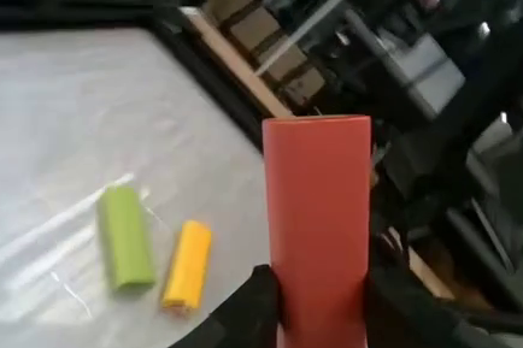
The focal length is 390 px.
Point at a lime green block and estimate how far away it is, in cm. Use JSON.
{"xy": [130, 269], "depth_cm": 24.8}
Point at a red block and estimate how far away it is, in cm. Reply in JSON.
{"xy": [315, 146], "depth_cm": 8.6}
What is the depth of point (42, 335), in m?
0.204
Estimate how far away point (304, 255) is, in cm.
9.1
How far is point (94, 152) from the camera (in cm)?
29.8
